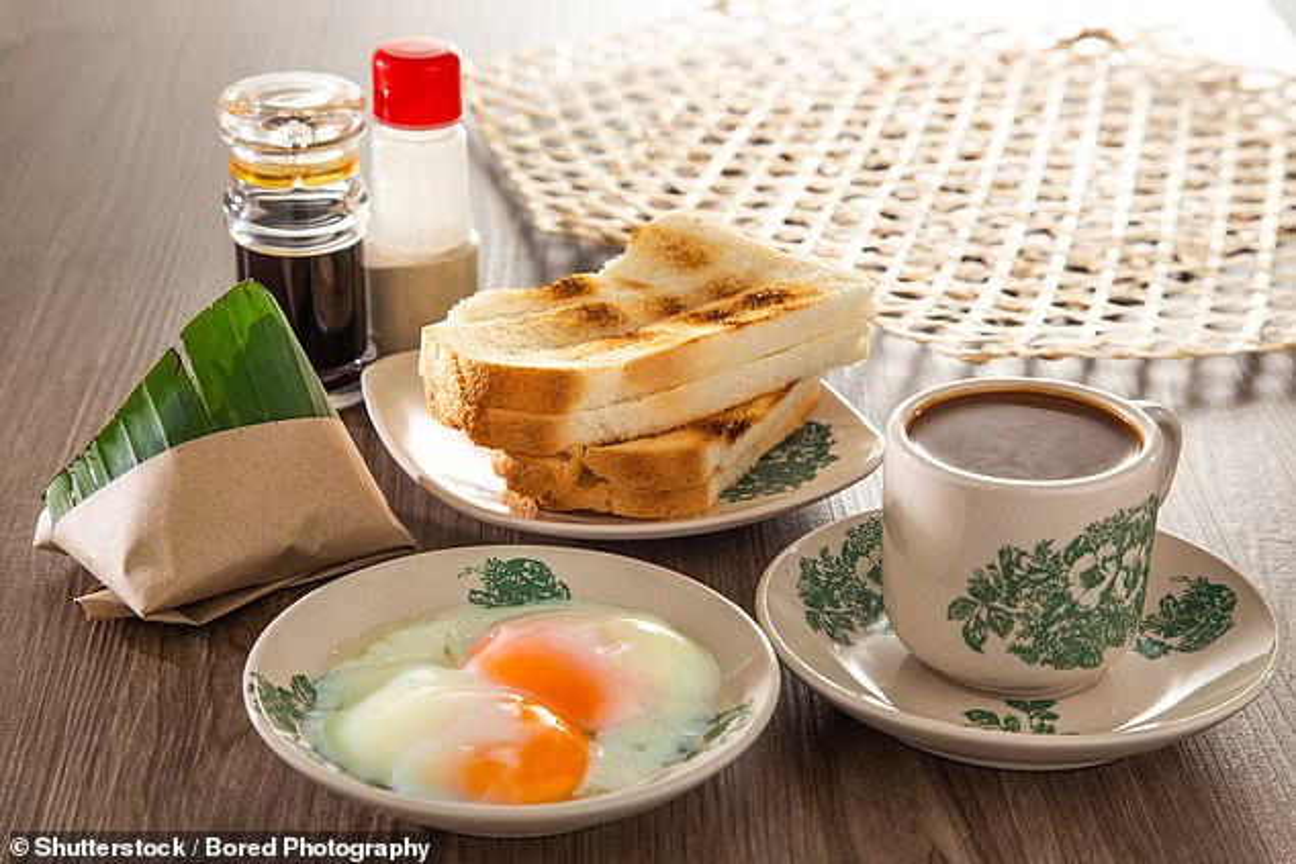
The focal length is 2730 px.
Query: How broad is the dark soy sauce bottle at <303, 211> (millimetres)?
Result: Around 47 millimetres
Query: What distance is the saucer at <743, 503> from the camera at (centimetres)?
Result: Around 85.4 centimetres
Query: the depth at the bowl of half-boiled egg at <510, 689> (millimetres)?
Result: Around 729 millimetres
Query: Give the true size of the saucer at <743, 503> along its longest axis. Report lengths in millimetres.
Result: Around 154 millimetres
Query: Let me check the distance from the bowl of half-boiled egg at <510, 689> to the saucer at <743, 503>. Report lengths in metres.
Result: Around 0.149 metres
